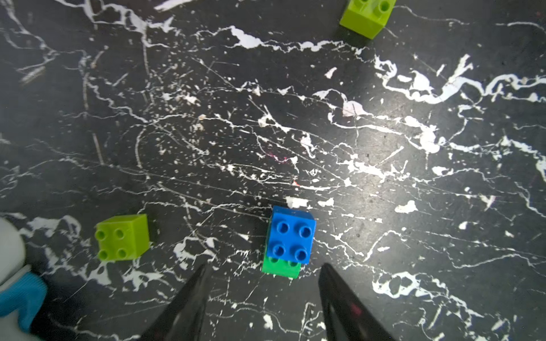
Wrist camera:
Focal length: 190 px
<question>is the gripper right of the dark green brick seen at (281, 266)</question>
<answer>Nope</answer>
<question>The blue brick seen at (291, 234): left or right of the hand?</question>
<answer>Right</answer>
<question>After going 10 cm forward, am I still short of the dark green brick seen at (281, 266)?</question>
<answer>Nope</answer>
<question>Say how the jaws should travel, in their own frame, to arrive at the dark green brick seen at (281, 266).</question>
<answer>Right 1.2 cm, down 5.3 cm, forward 4.5 cm</answer>
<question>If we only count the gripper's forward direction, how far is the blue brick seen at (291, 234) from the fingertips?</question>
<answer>4.1 cm</answer>
